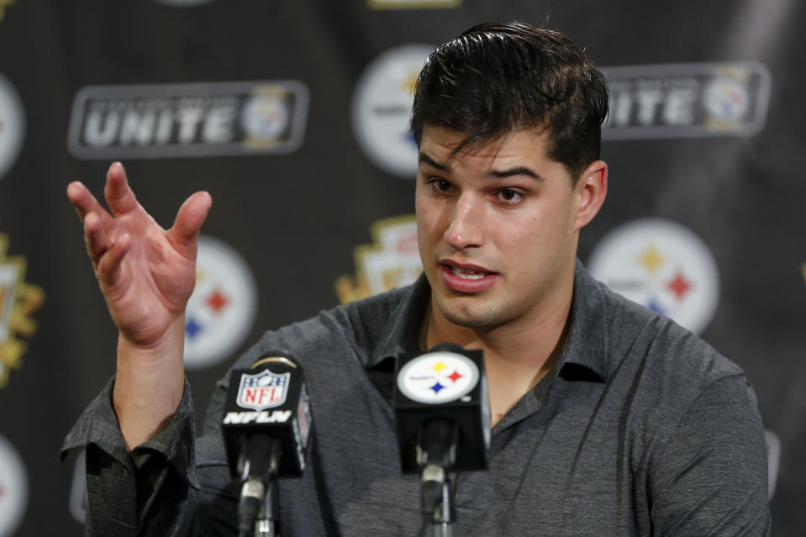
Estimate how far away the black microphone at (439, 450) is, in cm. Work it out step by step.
Edges: (442, 344), (442, 536)
Actual size across the line of sight ≈ 14.1 cm
Size in the image = 536 - 344 = 192 px
Focal length ≈ 6560 px
Depth = focal length * actual size / size in the image = 6560 * 14.1 / 192 = 481.8 cm
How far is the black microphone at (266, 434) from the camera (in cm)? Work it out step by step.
Edges: (250, 368), (275, 536)
Actual size across the line of sight ≈ 12.5 cm
Size in the image = sqrt((275 - 250)^2 + (536 - 368)^2) = 170 px
Depth = focal length * actual size / size in the image = 6560 * 12.5 / 170 = 482.4 cm
